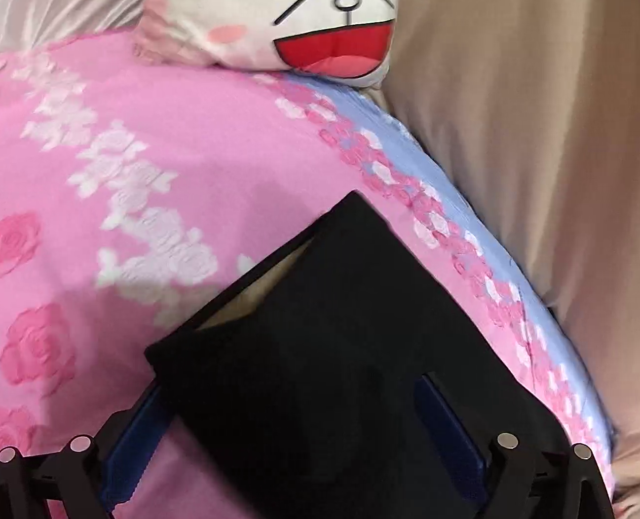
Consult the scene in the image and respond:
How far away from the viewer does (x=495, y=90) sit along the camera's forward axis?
1.064 feet

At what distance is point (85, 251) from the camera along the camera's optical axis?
0.363 feet

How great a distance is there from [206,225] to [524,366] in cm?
36.4

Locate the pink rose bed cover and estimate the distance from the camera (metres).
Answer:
(49, 209), 0.109 metres

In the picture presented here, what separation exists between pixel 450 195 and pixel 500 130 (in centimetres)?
13.0

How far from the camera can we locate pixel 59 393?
7.4 centimetres

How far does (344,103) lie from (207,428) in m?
0.44

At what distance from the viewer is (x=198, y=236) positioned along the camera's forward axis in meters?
0.15

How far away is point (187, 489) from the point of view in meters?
0.08

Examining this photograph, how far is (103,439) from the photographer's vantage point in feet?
0.19

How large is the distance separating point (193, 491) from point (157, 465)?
1.7 centimetres

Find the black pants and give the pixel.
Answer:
(295, 308)

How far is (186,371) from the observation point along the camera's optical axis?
0.10m

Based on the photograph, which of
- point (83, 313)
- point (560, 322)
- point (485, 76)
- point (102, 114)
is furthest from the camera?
point (560, 322)

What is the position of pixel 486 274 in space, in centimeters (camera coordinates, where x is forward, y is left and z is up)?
(34.8, -21.1, -1.4)

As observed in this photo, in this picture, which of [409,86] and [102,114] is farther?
[409,86]

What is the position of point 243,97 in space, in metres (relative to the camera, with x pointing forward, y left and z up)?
(0.273, 0.074, 0.167)

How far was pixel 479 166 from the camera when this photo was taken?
40.4 cm

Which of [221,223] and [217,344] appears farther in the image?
[221,223]

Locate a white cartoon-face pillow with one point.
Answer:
(295, 17)
